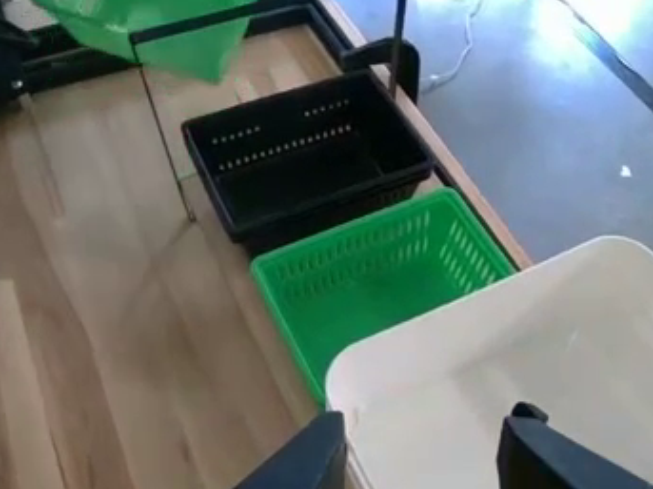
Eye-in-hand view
The camera is separated from the green basket at <396, 263> by 463 mm.
